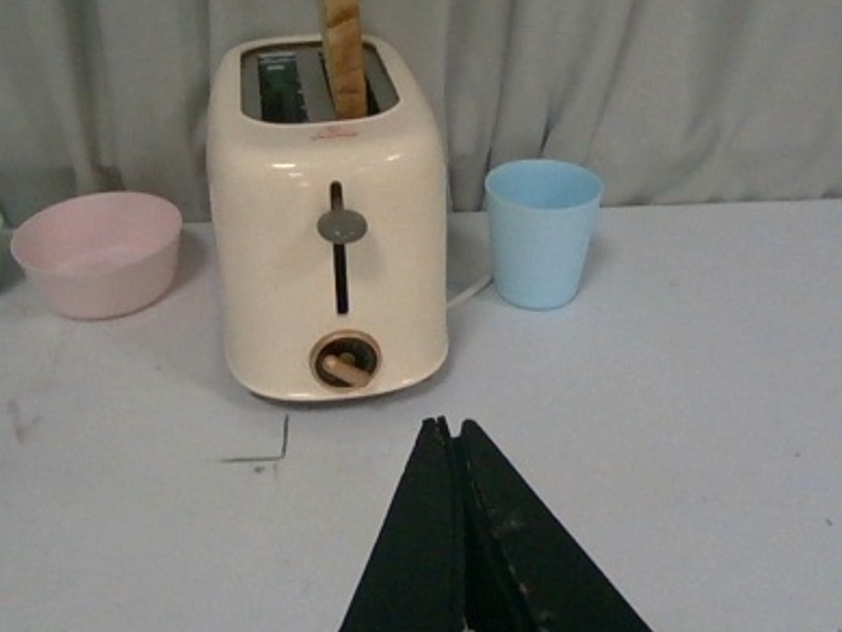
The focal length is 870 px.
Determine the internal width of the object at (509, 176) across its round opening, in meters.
0.07 meters.

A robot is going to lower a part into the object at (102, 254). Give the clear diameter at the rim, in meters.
0.11 meters.

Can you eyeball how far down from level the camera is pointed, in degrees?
35°.

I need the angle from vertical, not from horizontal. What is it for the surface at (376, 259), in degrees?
3°.

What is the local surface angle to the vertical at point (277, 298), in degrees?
3°.

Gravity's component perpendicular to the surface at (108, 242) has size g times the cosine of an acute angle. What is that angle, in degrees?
54°.

